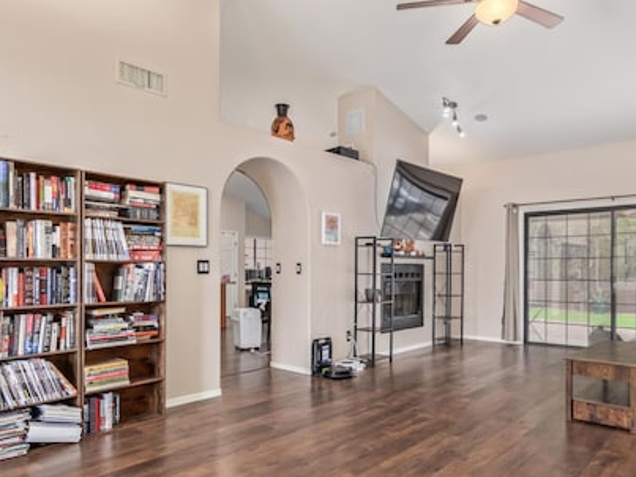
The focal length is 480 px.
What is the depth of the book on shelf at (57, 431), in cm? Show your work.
Edge pixels: (26, 431), (82, 434)
Real size ~ 36.5 cm
Apparent size = sqrt((82 - 26)**2 + (434 - 431)**2) = 56 px
Distance = focal length * real size / apparent size = 480 * 36.5 / 56 = 312.9 cm
